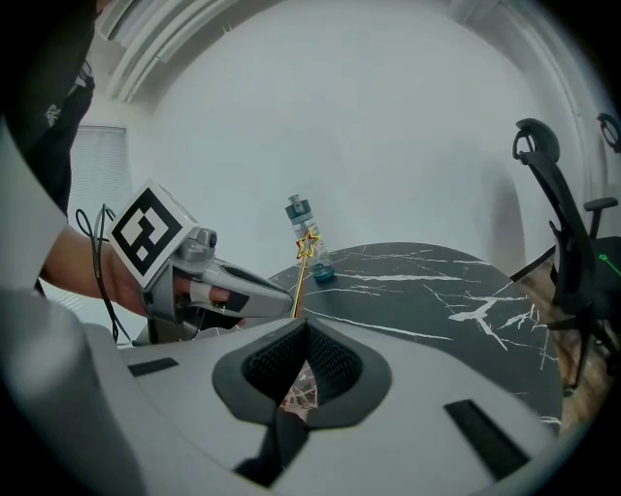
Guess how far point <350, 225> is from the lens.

The range from the camera to point <350, 225> is 69.3 centimeters.

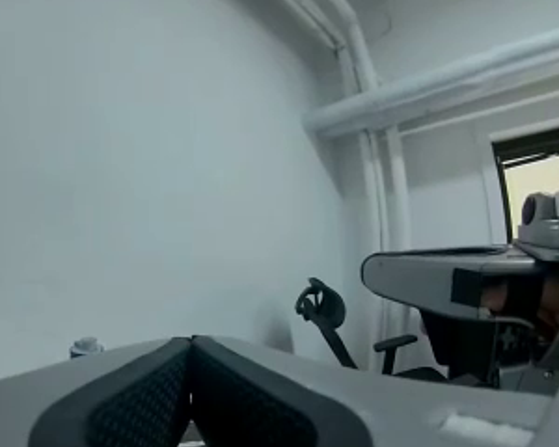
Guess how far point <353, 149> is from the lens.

The range from the camera to point <353, 149> is 222.8 centimeters.

